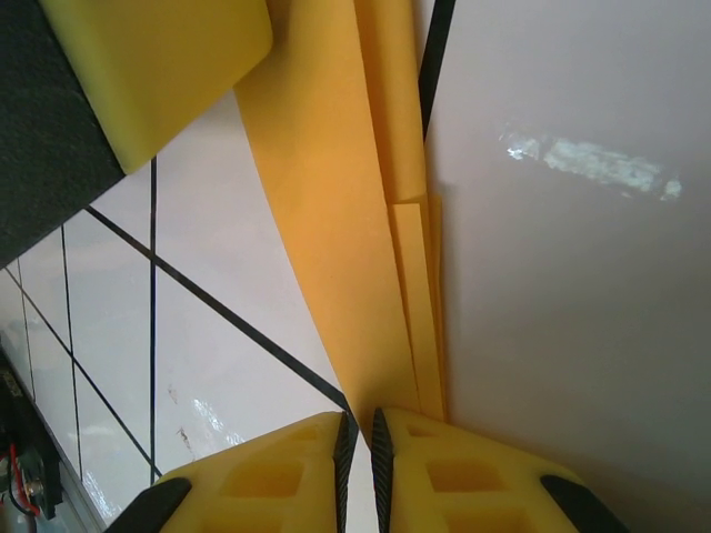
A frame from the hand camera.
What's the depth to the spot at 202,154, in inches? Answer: It's roughly 5 inches from the lens.
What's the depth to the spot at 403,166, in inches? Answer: It's roughly 3 inches from the lens.
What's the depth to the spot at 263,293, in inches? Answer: It's roughly 5 inches from the lens.
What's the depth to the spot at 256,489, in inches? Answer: It's roughly 3 inches from the lens.
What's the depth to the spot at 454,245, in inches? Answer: It's roughly 3 inches from the lens.
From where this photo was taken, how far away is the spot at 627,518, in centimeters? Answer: It's roughly 7 centimeters from the lens.
